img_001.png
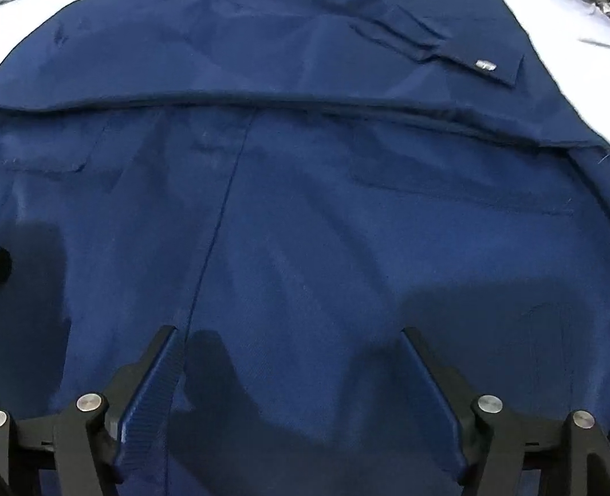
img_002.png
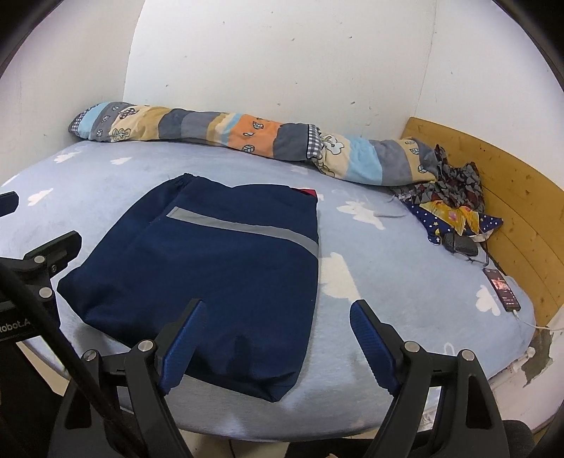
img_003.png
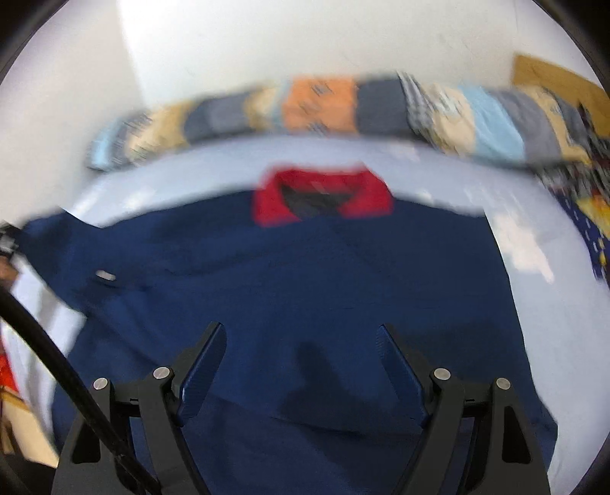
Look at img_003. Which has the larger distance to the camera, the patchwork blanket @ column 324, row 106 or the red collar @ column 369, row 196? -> the patchwork blanket
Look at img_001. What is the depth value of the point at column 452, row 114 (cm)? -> approximately 16.5 cm
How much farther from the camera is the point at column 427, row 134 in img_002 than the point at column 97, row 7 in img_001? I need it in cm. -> 64.6 cm
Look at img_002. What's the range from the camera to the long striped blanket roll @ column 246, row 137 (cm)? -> approximately 69.6 cm
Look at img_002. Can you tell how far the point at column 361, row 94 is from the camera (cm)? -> approximately 103.8 cm
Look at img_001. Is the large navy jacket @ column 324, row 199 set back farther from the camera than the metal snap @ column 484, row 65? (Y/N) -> N
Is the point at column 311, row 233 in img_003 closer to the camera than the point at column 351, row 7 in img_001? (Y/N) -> N
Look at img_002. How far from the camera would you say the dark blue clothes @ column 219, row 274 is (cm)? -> approximately 23.5 cm
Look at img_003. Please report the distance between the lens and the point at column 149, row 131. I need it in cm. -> approximately 59.3 cm
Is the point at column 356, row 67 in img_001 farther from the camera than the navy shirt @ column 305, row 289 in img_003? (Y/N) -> N
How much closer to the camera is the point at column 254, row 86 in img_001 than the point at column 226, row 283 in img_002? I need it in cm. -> 5.0 cm
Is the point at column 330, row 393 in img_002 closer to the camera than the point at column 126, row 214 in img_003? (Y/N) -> Y
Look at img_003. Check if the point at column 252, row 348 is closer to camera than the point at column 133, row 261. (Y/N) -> Y
